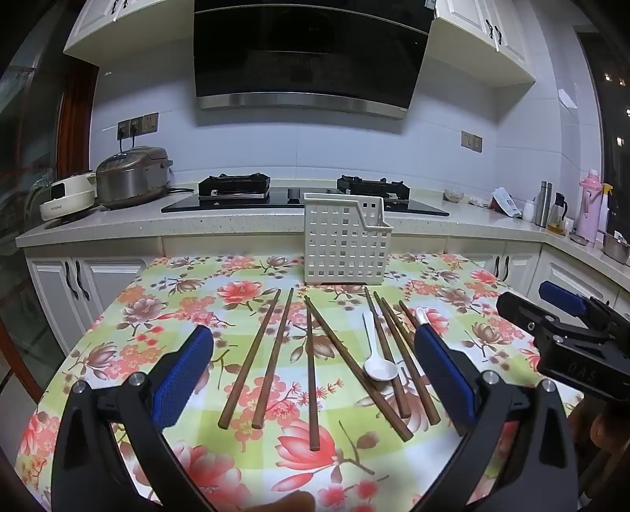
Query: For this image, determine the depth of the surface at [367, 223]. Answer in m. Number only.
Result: 0.457
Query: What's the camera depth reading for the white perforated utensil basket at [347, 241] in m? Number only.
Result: 0.390
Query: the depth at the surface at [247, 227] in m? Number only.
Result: 0.493
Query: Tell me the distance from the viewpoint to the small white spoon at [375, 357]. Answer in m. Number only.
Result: 0.251
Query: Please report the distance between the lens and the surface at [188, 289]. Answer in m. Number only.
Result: 0.377
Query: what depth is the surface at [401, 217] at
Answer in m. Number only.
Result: 0.534
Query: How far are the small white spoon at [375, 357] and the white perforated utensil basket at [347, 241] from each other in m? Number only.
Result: 0.198
